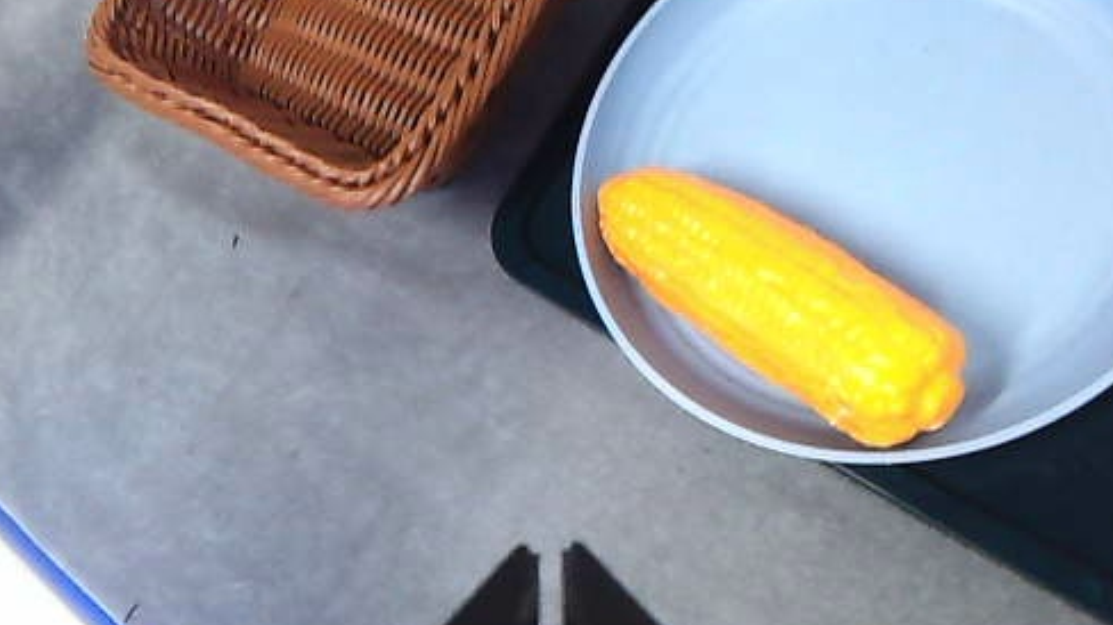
[INFO] the orange-yellow corn @ (778, 299) ↔ the brown wicker basket @ (288, 126) distance (centimeters): 21.8
[INFO] the flat black tray @ (1075, 523) ↔ the light-blue plate @ (984, 58) distance (centimeters): 15.8
[INFO] distance from camera to the flat black tray (centimeters): 29.6
